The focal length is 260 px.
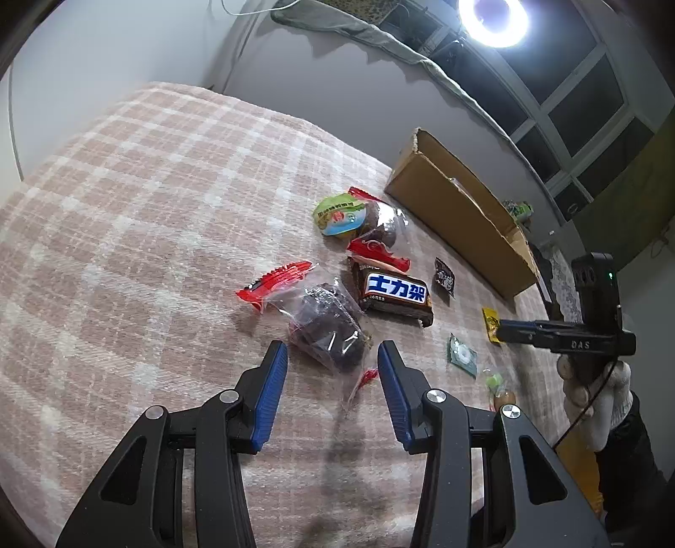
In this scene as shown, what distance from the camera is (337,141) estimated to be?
0.303 meters

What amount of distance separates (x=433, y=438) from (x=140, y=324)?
13.2cm

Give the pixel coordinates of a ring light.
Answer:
(493, 18)

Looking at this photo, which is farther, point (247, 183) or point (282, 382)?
point (247, 183)

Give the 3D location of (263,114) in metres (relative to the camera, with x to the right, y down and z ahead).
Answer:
(-0.083, -0.196, 0.254)

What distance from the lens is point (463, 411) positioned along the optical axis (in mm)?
68

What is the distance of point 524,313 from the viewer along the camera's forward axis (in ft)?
1.181

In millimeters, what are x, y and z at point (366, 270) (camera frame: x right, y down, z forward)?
(23, -6, 178)

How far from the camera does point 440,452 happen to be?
53 millimetres

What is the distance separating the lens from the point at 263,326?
13.5 cm

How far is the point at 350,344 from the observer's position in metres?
0.124

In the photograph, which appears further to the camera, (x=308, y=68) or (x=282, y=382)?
(x=308, y=68)

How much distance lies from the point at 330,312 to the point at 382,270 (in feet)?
0.242

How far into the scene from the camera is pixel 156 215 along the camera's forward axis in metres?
0.132

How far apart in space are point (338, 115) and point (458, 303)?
0.631 m

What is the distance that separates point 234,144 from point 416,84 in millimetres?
623

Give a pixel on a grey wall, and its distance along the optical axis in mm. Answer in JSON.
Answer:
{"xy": [329, 84], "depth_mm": 551}

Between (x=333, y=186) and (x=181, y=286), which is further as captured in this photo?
(x=333, y=186)

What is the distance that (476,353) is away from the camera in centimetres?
22.3

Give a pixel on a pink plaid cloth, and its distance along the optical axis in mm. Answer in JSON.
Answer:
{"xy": [139, 202], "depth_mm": 128}
